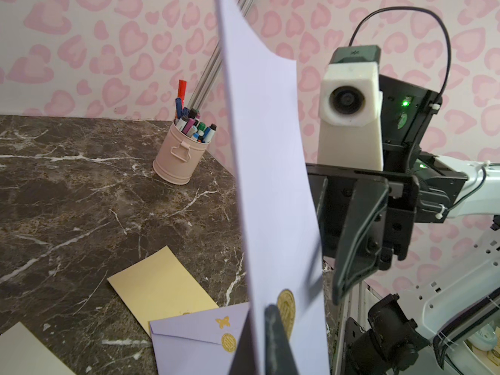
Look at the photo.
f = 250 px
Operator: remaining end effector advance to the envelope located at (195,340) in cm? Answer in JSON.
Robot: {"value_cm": 14.9}
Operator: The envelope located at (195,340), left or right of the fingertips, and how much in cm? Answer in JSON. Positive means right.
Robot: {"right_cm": -9.3}
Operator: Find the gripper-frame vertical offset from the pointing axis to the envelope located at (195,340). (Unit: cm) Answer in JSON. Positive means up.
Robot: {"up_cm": -25.3}
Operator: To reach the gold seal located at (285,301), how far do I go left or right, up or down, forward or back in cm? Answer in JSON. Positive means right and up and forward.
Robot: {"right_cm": 0.8, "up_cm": 0.6, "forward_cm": 0.2}
